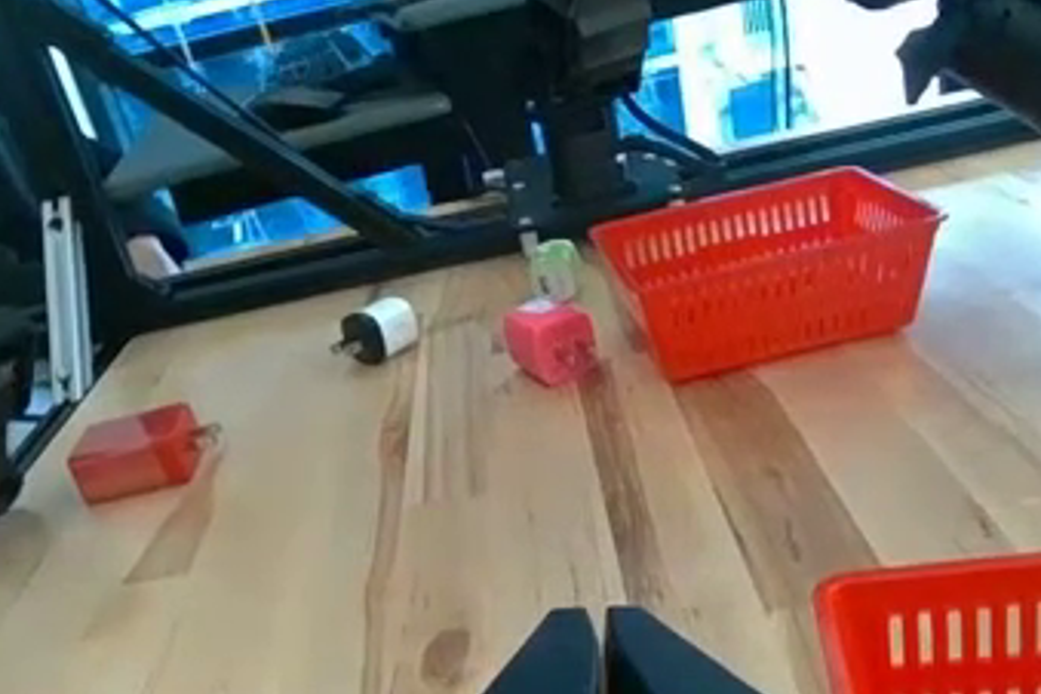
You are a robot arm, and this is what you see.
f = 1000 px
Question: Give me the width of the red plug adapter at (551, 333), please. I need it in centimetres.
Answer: 4

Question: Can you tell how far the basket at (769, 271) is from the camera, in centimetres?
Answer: 46

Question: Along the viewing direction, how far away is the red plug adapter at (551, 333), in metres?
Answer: 0.51

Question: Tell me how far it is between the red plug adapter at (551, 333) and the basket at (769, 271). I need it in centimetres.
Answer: 11

